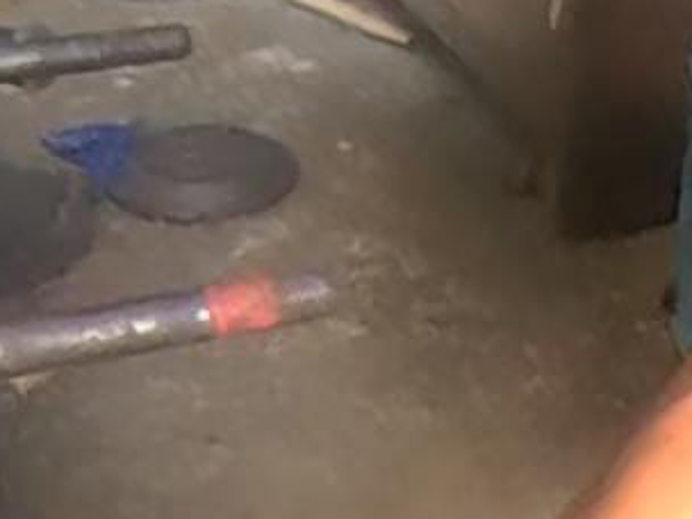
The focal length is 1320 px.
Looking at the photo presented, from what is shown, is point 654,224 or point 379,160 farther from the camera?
point 379,160

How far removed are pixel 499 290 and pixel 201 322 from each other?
0.60 meters

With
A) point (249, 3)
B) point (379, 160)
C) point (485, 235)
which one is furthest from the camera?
point (249, 3)

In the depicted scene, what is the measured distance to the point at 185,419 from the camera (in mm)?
707

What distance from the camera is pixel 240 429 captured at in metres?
0.70

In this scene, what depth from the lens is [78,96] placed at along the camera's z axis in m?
1.11

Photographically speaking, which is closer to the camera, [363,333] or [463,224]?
[363,333]

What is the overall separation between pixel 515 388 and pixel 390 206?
0.23 m

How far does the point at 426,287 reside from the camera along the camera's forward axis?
817 mm

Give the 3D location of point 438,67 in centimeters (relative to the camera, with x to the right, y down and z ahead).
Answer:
(7.6, -15.9, 109.4)

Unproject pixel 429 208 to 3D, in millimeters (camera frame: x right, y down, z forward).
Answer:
(57, -35, 909)

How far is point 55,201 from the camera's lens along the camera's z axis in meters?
0.86

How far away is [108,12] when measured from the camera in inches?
53.39

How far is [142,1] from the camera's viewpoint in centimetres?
132.3

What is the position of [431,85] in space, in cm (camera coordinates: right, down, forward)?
(6.9, -14.1, 107.2)

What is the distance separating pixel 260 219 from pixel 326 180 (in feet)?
0.28

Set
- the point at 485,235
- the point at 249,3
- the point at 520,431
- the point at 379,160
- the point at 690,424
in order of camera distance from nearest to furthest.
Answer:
the point at 690,424 → the point at 520,431 → the point at 485,235 → the point at 379,160 → the point at 249,3

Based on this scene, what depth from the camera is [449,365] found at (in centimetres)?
74.1

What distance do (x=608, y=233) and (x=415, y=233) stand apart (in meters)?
0.13

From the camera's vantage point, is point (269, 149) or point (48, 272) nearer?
point (48, 272)

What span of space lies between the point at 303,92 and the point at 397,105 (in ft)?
0.30

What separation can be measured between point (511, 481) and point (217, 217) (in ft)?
1.07

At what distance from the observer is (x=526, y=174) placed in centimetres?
93.9
